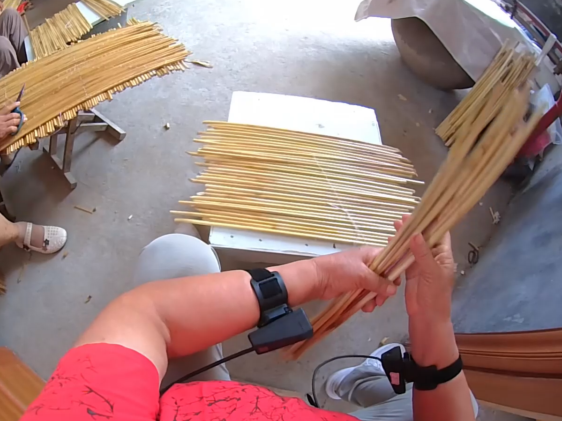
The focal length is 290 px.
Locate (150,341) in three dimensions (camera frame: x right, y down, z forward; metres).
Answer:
(-0.120, 0.125, 0.232)

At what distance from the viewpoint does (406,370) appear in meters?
0.321

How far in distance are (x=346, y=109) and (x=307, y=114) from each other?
12.5cm

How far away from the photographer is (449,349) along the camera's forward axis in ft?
0.932

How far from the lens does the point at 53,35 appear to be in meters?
0.882

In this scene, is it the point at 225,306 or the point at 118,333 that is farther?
the point at 225,306

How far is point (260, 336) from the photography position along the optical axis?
29.6 cm

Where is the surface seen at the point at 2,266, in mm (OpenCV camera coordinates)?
(-1037, 206, 690)

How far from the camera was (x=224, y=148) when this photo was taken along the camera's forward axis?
2.120 feet

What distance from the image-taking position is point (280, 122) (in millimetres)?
708

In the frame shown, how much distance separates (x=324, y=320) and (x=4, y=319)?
3.496 ft

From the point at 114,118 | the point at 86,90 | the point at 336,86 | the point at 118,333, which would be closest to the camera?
the point at 118,333

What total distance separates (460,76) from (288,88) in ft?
2.579

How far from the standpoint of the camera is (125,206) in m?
0.832

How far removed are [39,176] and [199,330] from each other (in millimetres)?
1048

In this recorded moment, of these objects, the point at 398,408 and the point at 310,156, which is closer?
the point at 398,408

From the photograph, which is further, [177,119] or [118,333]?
[177,119]

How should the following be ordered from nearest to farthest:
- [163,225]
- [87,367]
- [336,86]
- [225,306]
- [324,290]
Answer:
[87,367] < [225,306] < [324,290] < [163,225] < [336,86]

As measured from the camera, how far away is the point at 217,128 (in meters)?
0.667

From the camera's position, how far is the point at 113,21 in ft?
3.072

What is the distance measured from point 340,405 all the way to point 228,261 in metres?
0.569

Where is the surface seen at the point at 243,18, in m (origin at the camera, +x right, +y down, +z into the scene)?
(-0.140, -0.996, 1.243)

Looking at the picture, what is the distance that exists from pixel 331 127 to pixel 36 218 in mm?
1035
